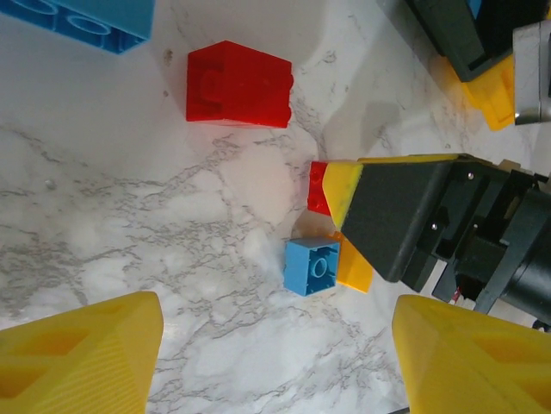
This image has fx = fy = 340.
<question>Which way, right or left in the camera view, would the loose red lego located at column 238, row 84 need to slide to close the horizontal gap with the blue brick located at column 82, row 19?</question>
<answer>Left</answer>
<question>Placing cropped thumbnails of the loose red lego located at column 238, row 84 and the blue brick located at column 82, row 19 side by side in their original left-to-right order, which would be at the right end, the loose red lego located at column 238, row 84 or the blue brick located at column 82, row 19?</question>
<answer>The loose red lego</answer>
